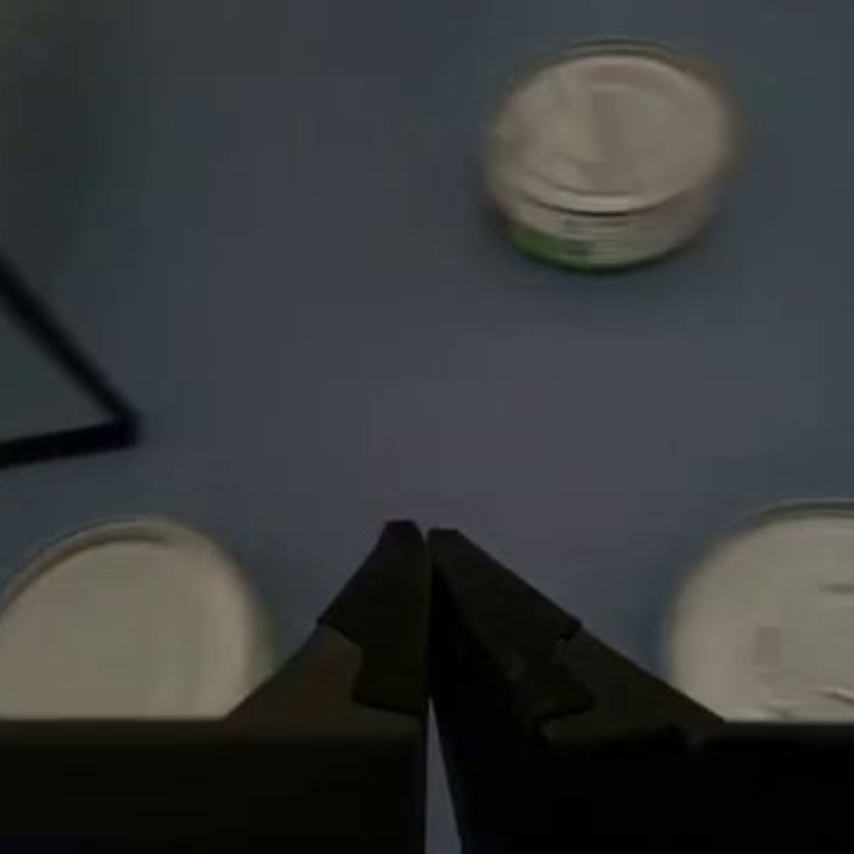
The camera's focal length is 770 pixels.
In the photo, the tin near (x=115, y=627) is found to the left of the gripper.
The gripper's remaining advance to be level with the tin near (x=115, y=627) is 0.082 metres.
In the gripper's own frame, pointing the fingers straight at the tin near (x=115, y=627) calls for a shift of 0.080 metres to the left and 0.066 metres down.
